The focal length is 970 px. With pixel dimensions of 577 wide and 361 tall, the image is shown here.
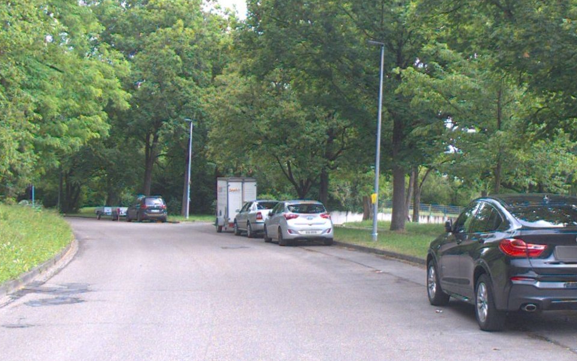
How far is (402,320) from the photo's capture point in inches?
502

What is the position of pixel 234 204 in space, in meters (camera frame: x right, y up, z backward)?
(-2.39, -1.03, -43.64)

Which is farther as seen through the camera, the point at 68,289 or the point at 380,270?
the point at 380,270

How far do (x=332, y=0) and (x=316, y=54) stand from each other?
6615mm

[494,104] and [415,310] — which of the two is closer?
[415,310]

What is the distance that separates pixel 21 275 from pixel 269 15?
55.8ft

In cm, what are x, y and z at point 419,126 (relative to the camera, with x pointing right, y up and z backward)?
(422, 165, -3088)

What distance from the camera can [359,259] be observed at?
26.1m

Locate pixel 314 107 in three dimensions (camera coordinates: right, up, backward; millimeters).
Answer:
(979, 2577, -36148)

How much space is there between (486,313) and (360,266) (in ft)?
37.5

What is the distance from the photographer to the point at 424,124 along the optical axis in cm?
3118

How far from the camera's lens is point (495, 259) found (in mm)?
11355

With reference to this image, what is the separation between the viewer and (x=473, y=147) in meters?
25.5

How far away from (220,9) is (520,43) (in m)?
54.6

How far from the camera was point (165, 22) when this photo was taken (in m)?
68.3

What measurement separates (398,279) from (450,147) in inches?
290

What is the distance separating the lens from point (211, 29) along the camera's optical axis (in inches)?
2632

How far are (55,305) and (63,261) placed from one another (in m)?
10.3

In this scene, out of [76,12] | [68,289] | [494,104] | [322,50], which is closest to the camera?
[68,289]

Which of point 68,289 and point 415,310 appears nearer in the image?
point 415,310

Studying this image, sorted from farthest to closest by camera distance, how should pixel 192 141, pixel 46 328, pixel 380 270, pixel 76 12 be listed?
pixel 192 141 > pixel 76 12 > pixel 380 270 > pixel 46 328

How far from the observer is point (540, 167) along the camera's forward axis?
24357 millimetres

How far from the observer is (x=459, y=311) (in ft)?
44.9
